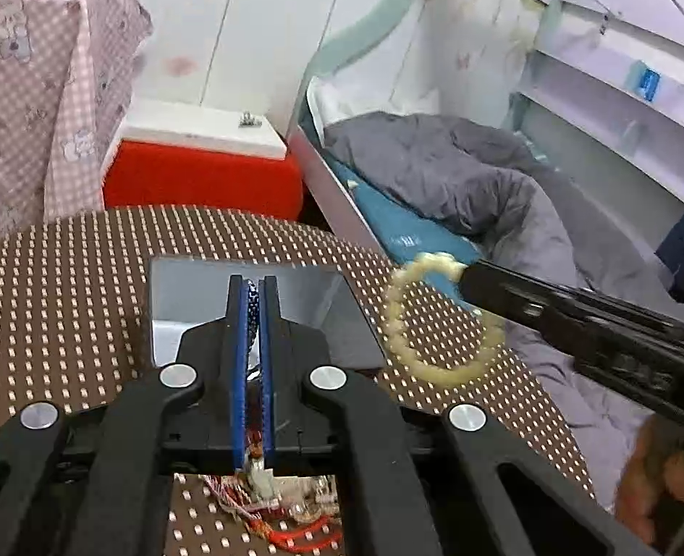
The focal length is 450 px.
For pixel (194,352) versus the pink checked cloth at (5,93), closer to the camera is pixel (194,352).
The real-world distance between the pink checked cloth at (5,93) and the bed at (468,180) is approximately 1.21 metres.
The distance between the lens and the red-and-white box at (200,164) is 1.33 metres.
